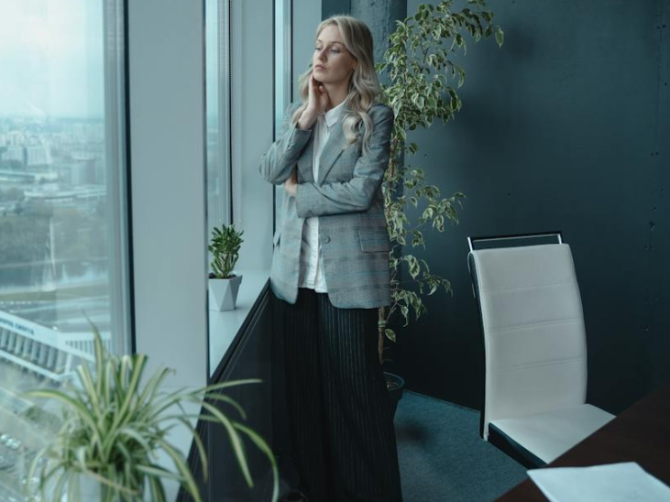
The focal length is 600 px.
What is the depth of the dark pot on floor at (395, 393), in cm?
318.0
